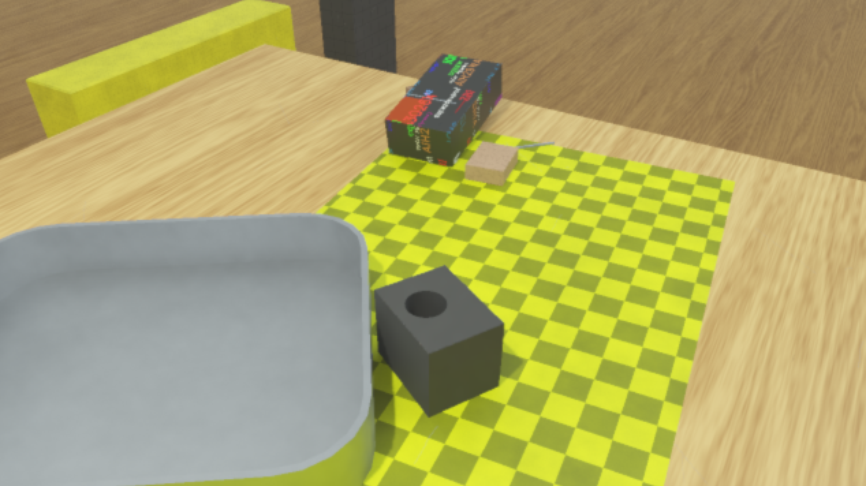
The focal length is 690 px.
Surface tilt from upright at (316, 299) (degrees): 90
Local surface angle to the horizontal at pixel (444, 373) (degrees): 90
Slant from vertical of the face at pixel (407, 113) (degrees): 80
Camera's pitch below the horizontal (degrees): 34
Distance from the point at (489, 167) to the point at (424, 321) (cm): 31
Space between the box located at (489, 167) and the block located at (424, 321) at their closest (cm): 23
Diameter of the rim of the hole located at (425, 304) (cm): 3
